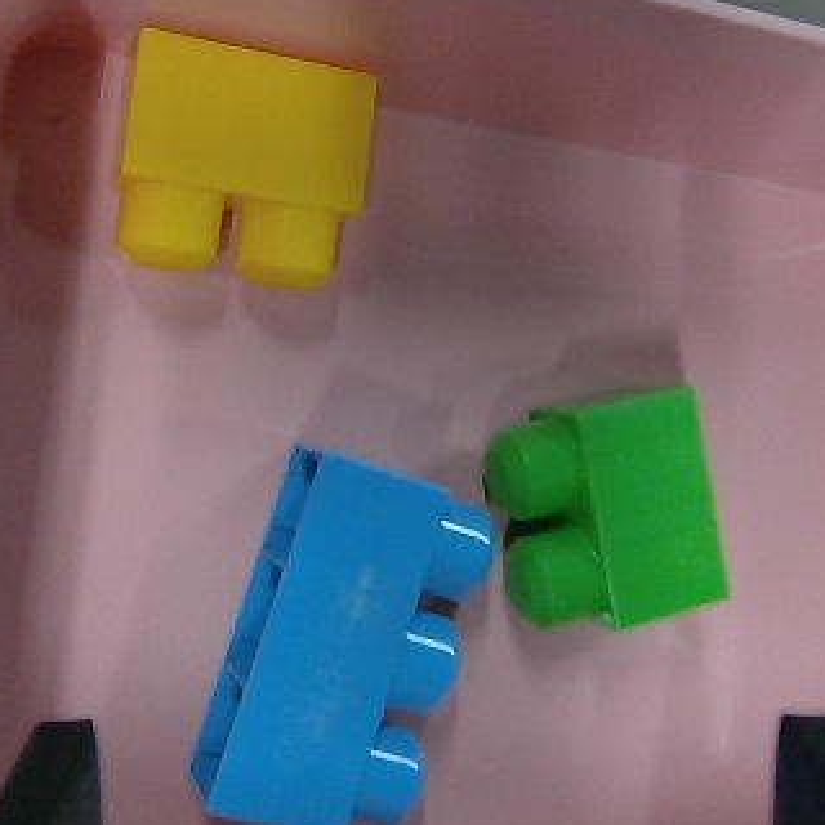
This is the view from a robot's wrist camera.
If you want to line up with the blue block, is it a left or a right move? left
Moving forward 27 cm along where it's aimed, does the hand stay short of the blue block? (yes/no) no
